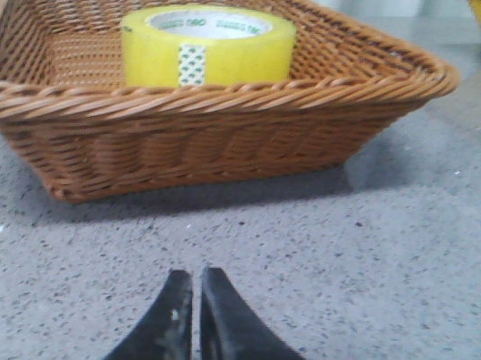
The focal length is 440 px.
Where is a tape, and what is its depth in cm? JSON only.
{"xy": [191, 44], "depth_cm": 24.3}
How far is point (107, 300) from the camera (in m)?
0.172
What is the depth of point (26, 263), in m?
0.186
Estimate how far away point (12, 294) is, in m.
0.172
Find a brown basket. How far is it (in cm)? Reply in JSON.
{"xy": [35, 67], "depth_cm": 29.8}
